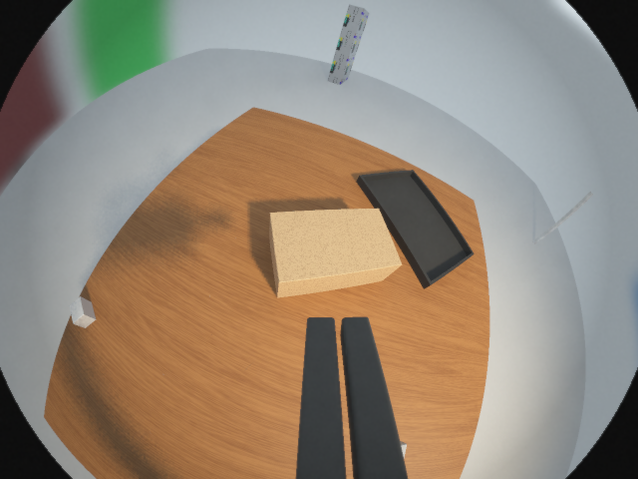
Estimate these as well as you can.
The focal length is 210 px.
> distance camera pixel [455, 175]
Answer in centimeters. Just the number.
179.6
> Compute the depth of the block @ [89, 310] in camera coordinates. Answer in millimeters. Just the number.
167
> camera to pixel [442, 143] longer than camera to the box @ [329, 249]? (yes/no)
Yes.
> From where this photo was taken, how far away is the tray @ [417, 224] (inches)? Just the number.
15.4
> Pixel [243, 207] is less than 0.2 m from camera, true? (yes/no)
No.
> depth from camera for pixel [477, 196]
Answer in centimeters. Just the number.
171.7
